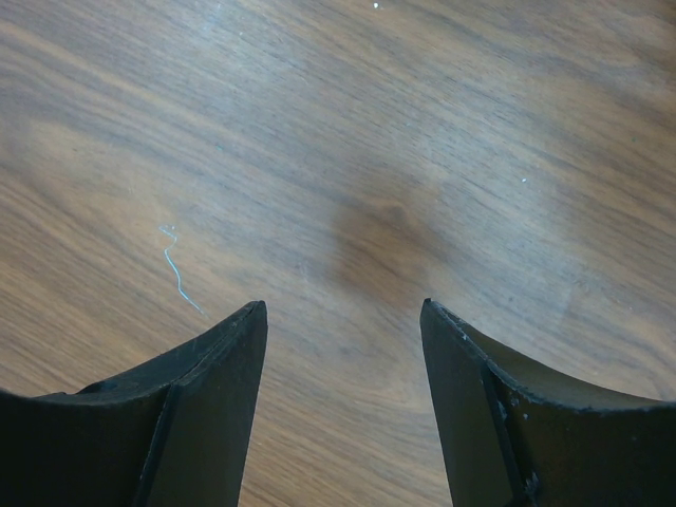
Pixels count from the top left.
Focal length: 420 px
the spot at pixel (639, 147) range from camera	19.7 centimetres
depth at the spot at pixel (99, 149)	23.5 centimetres
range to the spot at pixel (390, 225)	22.1 centimetres
